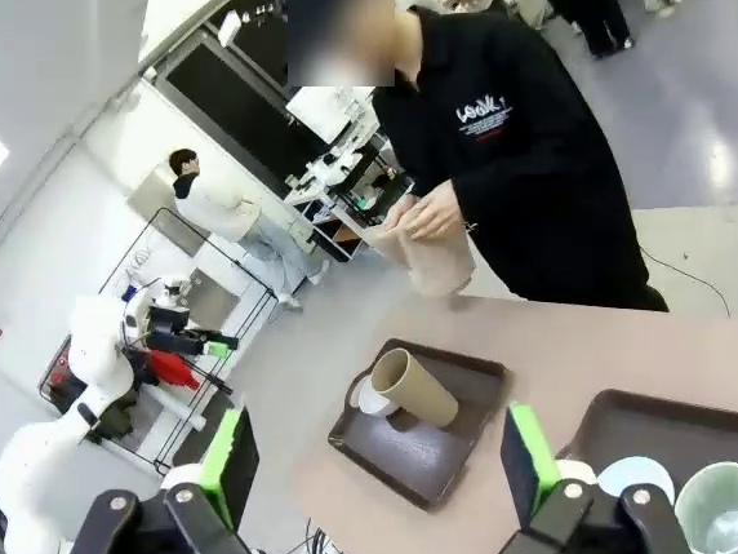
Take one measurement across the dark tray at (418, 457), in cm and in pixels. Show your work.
Real span ≈ 28.3 cm
Edge pixels: (376, 477), (450, 353)
Span in pixels = √((450 - 376)² + (477 - 353)²) = 144 px
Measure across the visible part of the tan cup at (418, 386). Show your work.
Real span ≈ 7.1 cm
Edge pixels: (400, 405), (430, 375)
Span in pixels = √((430 - 400)² + (405 - 375)²) = 42 px
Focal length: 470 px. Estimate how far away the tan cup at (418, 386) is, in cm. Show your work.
Depth = focal length × real span / span in pixels = 470 × 7.1 / 42 = 79.5 cm
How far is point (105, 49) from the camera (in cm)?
225.5
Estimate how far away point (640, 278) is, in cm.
86.5
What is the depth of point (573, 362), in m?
0.701
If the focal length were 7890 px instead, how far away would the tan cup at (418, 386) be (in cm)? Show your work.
Depth = focal length × real span / span in pixels = 7890 × 7.1 / 42 = 1333.8 cm
